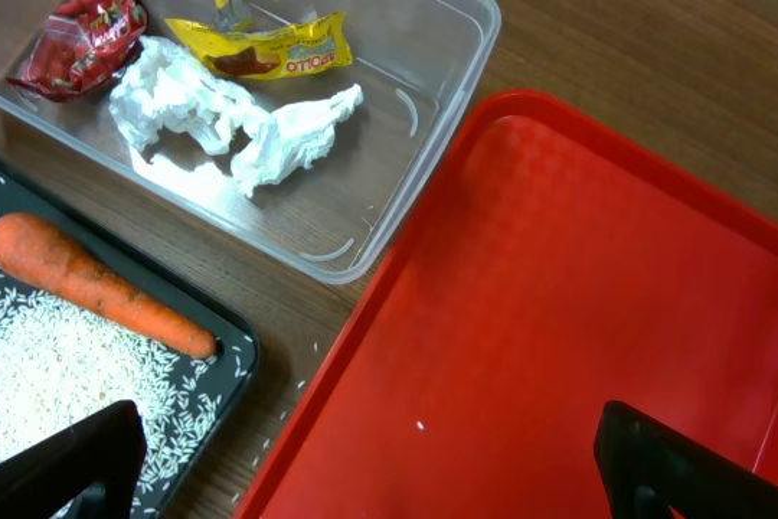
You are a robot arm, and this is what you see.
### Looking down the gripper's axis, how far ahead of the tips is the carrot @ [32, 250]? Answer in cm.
17.9 centimeters

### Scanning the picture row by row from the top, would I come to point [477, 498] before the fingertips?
no

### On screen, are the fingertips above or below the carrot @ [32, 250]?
below

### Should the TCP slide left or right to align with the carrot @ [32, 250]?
left

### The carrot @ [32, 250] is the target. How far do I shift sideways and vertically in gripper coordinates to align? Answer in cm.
20.3 centimeters to the left, then 4.3 centimeters down

